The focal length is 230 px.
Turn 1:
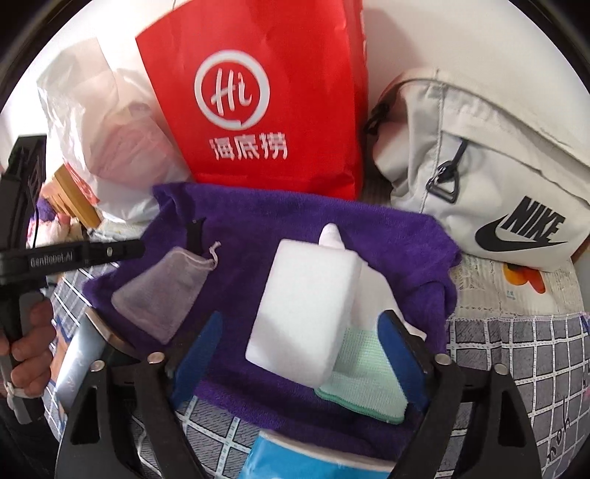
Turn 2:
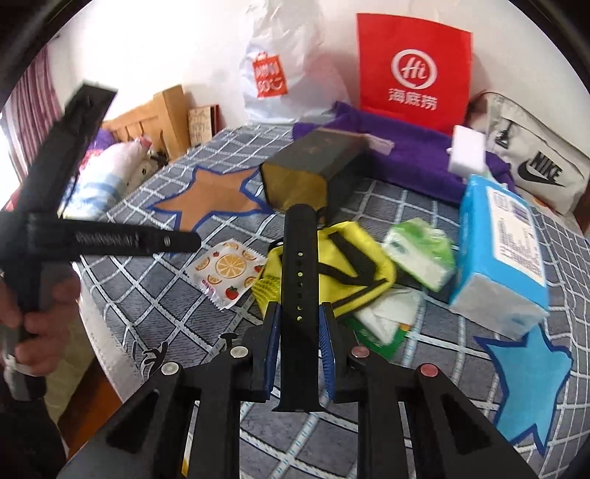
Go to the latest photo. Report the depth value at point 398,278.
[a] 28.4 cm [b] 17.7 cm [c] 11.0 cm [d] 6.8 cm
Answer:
b
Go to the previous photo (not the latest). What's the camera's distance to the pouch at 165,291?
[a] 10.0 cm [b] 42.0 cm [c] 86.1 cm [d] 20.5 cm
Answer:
d
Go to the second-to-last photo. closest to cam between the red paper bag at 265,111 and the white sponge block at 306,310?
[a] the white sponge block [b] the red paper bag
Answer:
a
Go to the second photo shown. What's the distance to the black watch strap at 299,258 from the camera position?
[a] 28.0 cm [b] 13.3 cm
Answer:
b
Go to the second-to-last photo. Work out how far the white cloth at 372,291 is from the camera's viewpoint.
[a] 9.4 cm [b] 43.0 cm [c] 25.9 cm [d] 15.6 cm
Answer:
d
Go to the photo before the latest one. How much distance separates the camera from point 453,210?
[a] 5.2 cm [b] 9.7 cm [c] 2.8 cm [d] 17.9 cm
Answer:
d
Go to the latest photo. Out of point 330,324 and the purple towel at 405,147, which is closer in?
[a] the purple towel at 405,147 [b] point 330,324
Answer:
b
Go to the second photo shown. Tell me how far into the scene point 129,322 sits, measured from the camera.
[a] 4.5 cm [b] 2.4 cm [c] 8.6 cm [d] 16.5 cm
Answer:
d
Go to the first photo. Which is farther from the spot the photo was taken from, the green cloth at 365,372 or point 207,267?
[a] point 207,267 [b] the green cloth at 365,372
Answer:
a
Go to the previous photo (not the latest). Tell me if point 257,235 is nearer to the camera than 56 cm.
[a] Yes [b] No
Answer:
a
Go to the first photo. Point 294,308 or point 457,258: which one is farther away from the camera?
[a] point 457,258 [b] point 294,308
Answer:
a
